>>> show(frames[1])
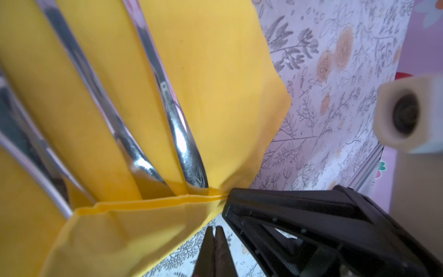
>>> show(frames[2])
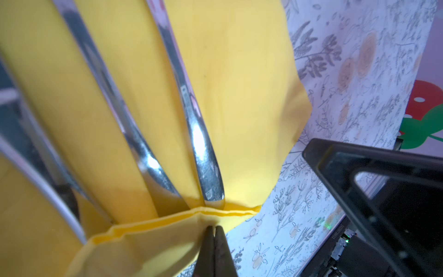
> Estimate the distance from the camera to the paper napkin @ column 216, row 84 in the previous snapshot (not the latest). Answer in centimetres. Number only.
8.6
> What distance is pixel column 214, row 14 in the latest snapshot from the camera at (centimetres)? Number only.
6.3
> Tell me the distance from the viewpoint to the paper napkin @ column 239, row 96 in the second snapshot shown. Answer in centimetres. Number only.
7.9
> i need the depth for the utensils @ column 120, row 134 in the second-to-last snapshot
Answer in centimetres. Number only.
6.7
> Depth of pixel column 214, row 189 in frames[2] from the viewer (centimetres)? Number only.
8.7
